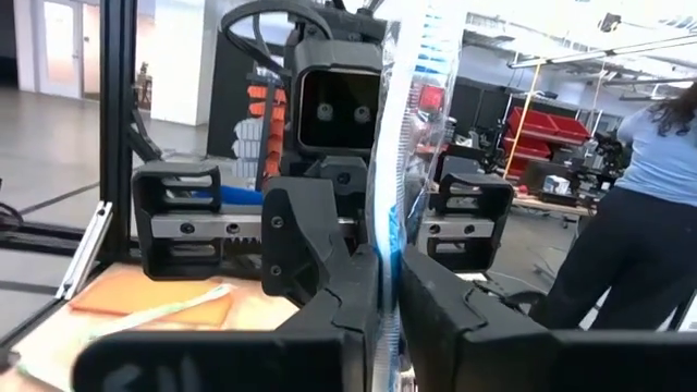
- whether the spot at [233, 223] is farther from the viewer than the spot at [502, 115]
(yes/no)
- no
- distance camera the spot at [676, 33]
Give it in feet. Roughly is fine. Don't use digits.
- fourteen feet
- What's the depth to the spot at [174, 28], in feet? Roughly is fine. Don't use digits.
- fifteen feet
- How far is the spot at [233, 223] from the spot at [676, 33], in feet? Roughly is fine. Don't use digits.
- twenty feet
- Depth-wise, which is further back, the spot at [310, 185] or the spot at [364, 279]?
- the spot at [310, 185]
